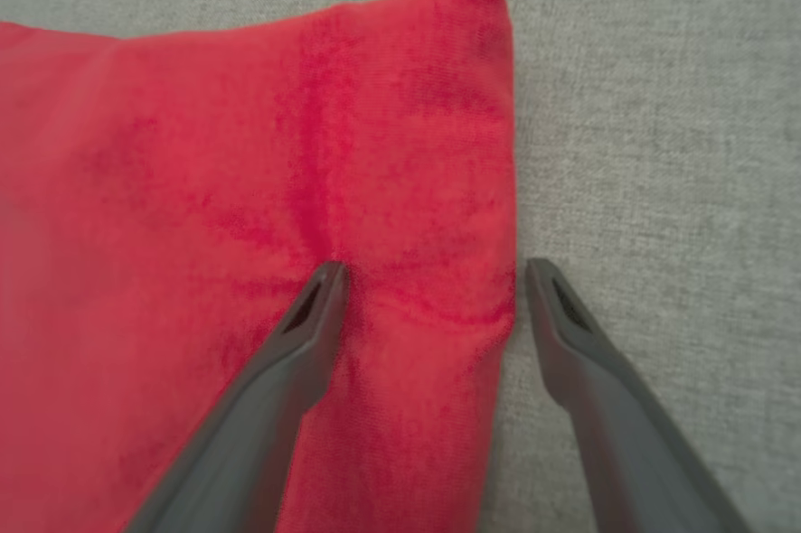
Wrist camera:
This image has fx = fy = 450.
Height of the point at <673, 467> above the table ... 0.030 metres
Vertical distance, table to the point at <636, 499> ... 0.032 metres
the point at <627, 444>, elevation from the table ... 0.028 metres
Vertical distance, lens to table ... 0.104 metres
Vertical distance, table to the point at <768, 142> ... 0.000 metres
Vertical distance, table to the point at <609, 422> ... 0.025 metres
